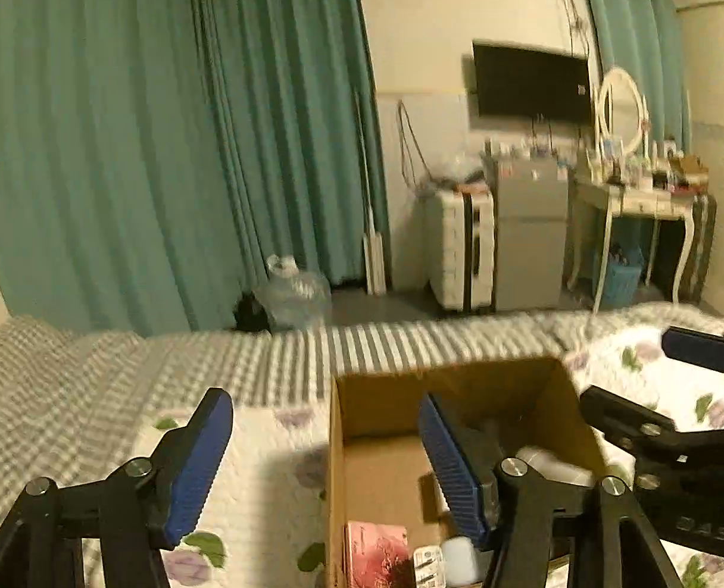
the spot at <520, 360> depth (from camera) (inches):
11
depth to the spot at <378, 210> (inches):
81
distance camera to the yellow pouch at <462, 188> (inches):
Not in view
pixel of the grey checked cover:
<40, 401>
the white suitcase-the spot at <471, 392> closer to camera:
spot at <471, 392>
